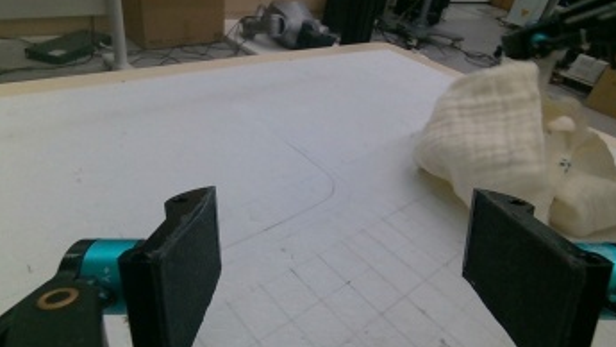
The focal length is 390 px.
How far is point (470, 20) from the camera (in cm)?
422.8
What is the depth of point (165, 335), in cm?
7.0
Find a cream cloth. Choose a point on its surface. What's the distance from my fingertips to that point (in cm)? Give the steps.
Where the fingertips would meet: pixel (341, 216), depth ≈ 11.2 cm
Cream cloth: pixel (509, 142), depth ≈ 25.4 cm
Forward = object depth - fingertip depth = 25.4 - 11.2 = 14.2 cm
Right of the fingertips ≈ 12.5 cm
Down from the fingertips ≈ -4.0 cm
Distance = √(forward² + right² + down²) = √(14.2² + 12.5² + (-4.0)²) = 19.3 cm
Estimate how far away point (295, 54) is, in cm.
51.5
